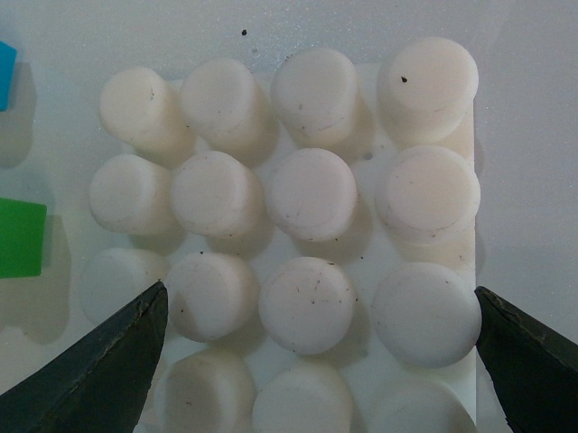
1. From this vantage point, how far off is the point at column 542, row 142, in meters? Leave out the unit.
0.115
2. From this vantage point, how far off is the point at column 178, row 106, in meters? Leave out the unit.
0.120
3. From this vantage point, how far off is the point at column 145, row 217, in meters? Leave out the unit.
0.116
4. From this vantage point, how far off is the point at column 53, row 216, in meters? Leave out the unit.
0.152
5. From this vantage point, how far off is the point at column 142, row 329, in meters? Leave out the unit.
0.086
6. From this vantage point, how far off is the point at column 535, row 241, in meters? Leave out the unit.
0.113
